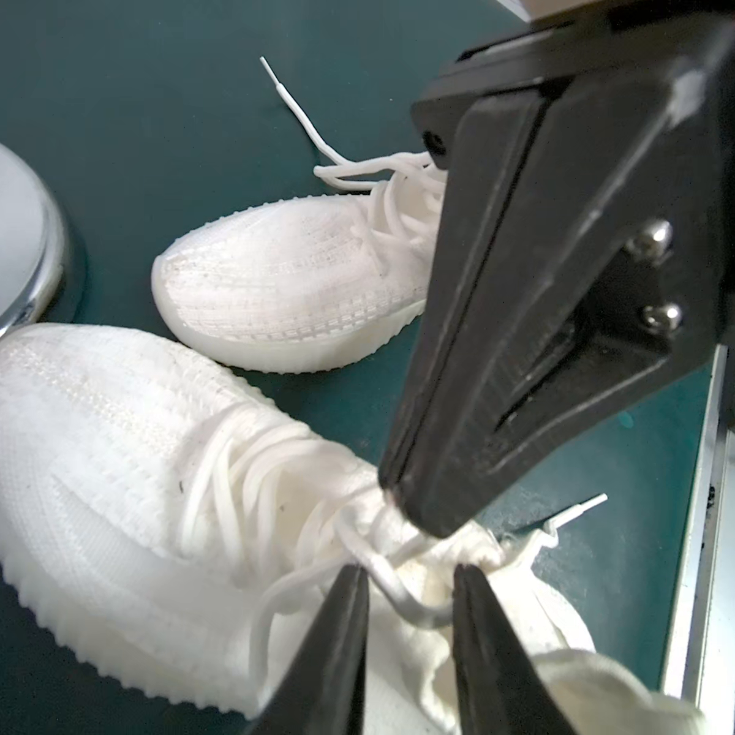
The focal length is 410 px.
[request] Tell me how far the end effector's fingertips are from the shoe at (167, 509). [mm] No need to be exact.
[reply] 84 mm
